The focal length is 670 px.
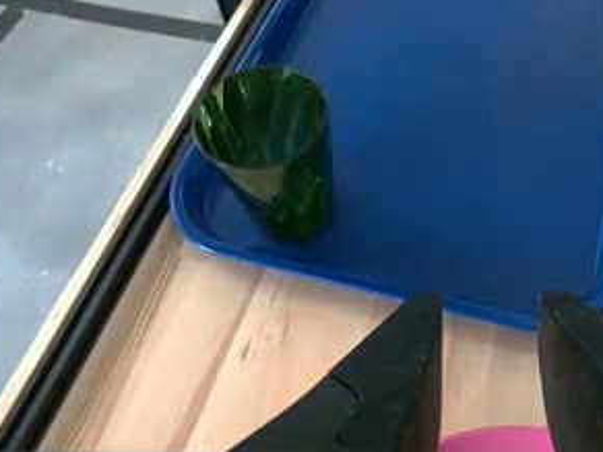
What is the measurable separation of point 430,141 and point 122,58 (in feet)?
5.206

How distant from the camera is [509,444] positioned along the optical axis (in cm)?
38.5

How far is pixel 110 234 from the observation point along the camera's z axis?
54.9 cm

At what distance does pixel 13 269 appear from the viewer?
165.4cm

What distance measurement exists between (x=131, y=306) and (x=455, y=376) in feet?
0.805

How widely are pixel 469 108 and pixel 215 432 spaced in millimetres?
329

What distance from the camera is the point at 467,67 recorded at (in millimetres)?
595

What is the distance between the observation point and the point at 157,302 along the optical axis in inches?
20.77

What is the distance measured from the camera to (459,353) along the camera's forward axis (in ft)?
1.498

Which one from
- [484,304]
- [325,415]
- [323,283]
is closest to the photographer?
[325,415]

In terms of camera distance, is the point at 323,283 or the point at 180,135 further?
the point at 180,135

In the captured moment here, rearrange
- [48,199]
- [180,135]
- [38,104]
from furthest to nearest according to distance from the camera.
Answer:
[38,104] → [48,199] → [180,135]

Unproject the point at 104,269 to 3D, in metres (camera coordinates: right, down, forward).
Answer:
(-0.143, 0.032, 0.538)

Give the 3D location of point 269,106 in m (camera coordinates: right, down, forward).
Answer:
(-0.021, -0.085, 0.485)

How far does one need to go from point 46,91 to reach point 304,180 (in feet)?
5.490

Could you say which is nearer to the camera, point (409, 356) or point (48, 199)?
point (409, 356)

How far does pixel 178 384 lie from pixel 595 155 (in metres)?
0.365

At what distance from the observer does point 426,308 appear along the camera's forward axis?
98 millimetres

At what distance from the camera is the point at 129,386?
1.630 feet

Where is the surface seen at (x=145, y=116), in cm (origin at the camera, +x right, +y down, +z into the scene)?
(-39.2, -28.6, 183.8)

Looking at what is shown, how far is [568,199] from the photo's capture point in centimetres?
50.1

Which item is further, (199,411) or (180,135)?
(180,135)

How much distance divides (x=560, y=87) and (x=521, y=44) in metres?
0.064
